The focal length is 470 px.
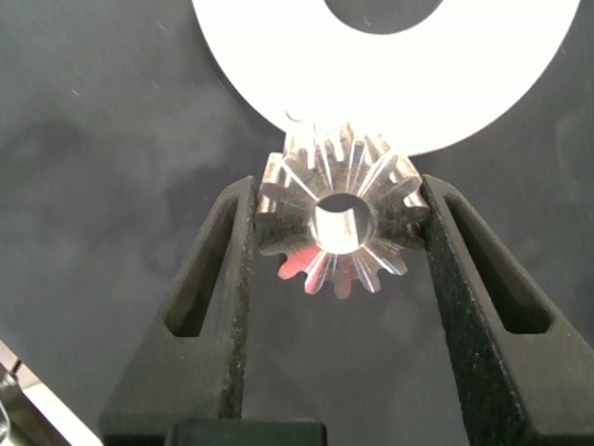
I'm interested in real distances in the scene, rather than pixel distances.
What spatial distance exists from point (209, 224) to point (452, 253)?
0.051 m

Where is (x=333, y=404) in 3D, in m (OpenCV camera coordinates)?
(0.018, 0.091, 0.238)

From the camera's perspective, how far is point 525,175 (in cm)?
19.3

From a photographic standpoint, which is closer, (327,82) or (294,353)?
(327,82)

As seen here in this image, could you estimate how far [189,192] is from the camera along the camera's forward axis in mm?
197

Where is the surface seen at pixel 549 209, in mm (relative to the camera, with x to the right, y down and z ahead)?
(107, -6, 199)

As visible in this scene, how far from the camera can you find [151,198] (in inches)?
7.79

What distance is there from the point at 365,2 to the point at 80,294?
0.568ft

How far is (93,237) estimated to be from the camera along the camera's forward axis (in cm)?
20.4

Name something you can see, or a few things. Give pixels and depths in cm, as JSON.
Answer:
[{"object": "silver planetary gear", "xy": [339, 221], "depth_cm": 12.3}, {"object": "disc", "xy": [256, 53], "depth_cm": 17.1}]

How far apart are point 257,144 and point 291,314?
8.0 centimetres

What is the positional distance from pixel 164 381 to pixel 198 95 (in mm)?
136

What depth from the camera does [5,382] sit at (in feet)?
1.014

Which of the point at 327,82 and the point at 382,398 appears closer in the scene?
the point at 327,82

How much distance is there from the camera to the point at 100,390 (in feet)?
0.768

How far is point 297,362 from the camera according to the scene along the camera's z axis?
228 mm

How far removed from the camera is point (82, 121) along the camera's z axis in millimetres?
186

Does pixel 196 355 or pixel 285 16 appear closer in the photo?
pixel 196 355
